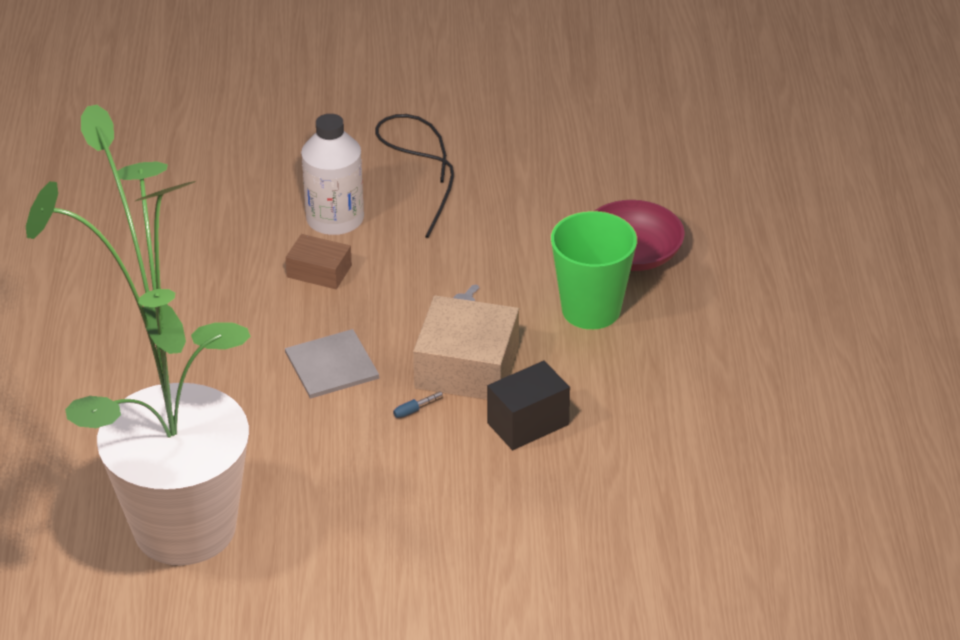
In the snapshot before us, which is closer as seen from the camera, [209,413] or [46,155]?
[209,413]

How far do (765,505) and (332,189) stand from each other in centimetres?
59.7

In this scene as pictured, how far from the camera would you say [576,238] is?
238.8cm

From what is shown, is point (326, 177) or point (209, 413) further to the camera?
point (326, 177)

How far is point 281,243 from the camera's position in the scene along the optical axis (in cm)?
249.3

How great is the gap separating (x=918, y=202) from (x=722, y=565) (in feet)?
1.958

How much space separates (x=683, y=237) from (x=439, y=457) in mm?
396

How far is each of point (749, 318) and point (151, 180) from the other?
691mm

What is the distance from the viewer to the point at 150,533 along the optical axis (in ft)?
6.926

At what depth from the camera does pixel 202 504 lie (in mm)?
2078

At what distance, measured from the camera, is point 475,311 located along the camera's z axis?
2.330m

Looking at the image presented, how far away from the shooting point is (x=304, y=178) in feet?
8.126

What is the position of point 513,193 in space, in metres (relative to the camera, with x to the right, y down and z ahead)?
(0.037, -0.141, 2.556)

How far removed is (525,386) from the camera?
7.372ft

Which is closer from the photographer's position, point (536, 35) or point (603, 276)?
point (603, 276)

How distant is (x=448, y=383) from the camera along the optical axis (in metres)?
2.305

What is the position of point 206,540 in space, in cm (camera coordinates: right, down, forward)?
(-25.3, 20.4, 212.4)
